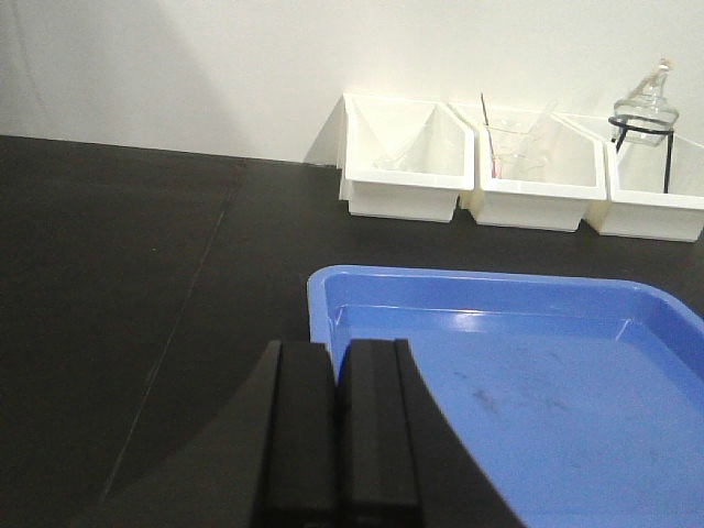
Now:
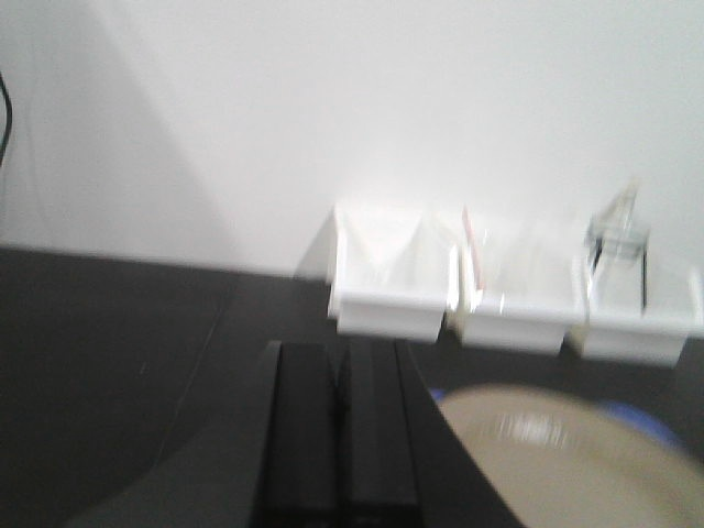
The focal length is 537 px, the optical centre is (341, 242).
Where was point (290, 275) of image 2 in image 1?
[300, 160]
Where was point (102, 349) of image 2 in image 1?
[112, 230]
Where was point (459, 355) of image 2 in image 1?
[473, 237]
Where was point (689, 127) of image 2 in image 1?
out of view
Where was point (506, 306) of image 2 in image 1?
[523, 188]
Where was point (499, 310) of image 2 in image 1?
[517, 192]
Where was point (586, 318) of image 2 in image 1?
[607, 197]
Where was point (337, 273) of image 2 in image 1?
[347, 160]
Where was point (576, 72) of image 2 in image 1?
out of view
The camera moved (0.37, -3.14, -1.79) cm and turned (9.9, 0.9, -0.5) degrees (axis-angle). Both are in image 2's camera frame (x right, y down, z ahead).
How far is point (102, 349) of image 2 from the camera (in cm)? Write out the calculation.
Match in image 1: (112, 230)
Lens distortion: small
Without the rotation = (112, 230) rotated by (-9.9, -0.9, 0.5) degrees = (99, 322)
Parallax in y = 322 − 349 = -27 px
Pixels from centre = 322 − 242 = 80 px
Depth = (focal length × move down − pixels from centre × move ahead) / parallax = (537 × (-3.14) − 80 × (-1.79)) / (-27) = (-1686.18 − (-143.2)) / (-27) = -1542.98 / (-27) = 57.1 cm
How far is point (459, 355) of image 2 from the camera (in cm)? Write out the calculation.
Match in image 1: (473, 237)
Lens distortion: small
Without the rotation = (473, 237) rotated by (-9.9, -0.9, 0.5) degrees = (465, 332)
Parallax in y = 332 − 355 = -23 px
Pixels from centre = 332 − 242 = 90 px
Depth = (focal length × move down − pixels from centre × move ahead) / parallax = (537 × (-3.14) − 90 × (-1.79)) / (-23) = (-1686.18 − (-161.1)) / (-23) = -1525.08 / (-23) = 66.3 cm
